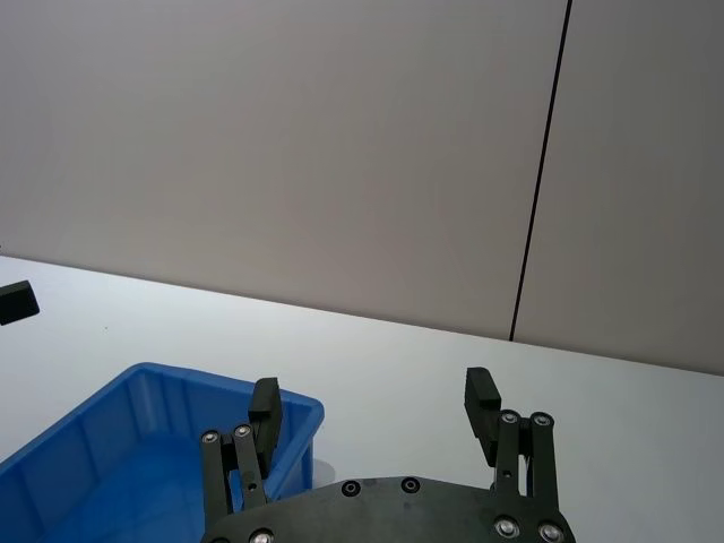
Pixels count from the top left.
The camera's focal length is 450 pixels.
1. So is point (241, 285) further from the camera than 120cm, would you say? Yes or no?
no
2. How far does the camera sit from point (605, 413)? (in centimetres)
Looks like 44.1cm.
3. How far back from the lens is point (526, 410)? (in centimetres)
Approximately 44.5cm.
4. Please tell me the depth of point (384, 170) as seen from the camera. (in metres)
It's about 0.534m away.
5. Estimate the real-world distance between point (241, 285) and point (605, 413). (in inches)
Around 19.4in.
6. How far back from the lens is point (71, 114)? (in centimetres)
Depth: 62.9cm.
